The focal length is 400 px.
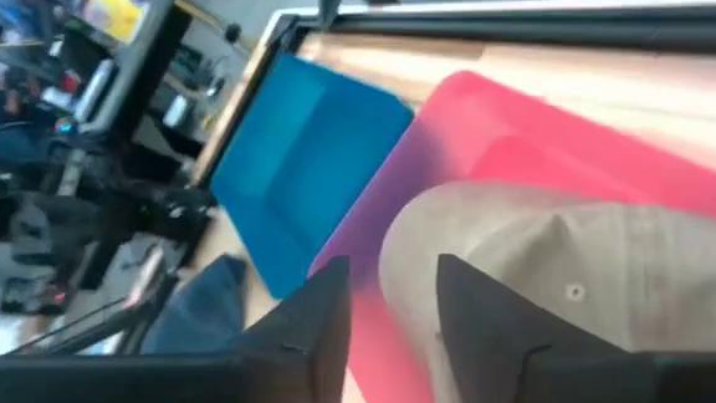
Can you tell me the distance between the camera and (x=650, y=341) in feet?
0.440

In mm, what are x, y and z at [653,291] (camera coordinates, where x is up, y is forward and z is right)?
(-31, 137, 102)

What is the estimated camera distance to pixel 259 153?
51.2 cm

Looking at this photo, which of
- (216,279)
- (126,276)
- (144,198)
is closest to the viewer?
(216,279)

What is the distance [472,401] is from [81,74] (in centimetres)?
133.5

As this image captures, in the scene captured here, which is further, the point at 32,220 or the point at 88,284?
the point at 88,284

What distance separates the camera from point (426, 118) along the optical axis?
28.6cm

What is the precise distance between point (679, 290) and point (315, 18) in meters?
0.562

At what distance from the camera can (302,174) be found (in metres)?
0.482

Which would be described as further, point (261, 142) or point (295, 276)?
point (261, 142)

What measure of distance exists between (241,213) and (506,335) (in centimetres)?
41.3

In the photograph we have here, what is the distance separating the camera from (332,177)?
0.437m

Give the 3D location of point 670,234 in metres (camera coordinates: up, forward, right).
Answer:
(-0.012, 0.141, 0.111)

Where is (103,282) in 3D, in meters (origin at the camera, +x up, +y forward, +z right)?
(-0.185, 0.908, -0.576)

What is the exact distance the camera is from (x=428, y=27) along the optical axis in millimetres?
390

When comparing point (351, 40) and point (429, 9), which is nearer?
point (429, 9)

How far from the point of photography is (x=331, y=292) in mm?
79

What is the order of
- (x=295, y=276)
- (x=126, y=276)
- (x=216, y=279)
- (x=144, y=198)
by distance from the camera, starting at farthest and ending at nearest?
(x=126, y=276), (x=144, y=198), (x=216, y=279), (x=295, y=276)

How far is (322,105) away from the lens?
50.1cm

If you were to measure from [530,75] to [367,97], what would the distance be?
141mm

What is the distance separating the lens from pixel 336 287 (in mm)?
81

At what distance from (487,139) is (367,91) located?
0.382 feet

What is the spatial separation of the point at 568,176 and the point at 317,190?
26.7 centimetres
